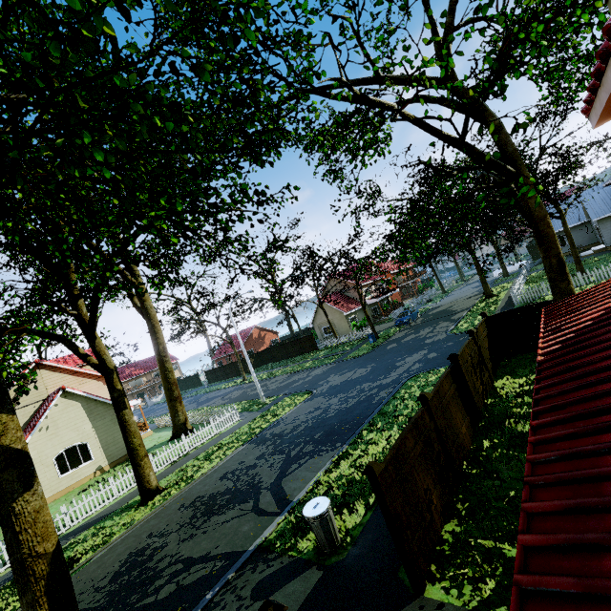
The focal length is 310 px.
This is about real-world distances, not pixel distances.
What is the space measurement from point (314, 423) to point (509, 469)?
9.64m

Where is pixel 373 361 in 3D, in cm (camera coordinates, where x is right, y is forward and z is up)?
(527, 2358, -431)

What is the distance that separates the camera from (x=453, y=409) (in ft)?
27.6

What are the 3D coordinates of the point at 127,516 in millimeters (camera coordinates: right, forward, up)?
(-7504, 12875, -8912)

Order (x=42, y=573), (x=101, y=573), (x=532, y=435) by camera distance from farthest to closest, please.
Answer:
1. (x=101, y=573)
2. (x=42, y=573)
3. (x=532, y=435)

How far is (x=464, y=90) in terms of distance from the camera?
10.8 m

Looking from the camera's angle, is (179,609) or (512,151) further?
(512,151)

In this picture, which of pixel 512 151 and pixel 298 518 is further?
pixel 512 151

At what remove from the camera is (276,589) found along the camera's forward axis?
6434mm

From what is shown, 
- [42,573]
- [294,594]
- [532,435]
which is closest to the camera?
[532,435]

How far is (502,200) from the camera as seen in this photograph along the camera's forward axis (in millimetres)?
4926

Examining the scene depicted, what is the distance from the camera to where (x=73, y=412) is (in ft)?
69.3

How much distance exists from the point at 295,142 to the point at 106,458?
983 inches

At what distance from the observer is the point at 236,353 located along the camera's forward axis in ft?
137

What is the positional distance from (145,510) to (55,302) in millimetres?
9577

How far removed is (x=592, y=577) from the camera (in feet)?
4.19

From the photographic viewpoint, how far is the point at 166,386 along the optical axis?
2295cm

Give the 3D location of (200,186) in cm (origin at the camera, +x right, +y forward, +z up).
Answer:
(-170, 492, 191)

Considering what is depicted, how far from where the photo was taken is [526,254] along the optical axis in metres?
65.1

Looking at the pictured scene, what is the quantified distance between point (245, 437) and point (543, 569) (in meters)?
17.8

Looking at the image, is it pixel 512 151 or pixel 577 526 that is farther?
pixel 512 151

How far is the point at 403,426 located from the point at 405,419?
516 millimetres

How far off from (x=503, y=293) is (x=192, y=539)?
104 ft
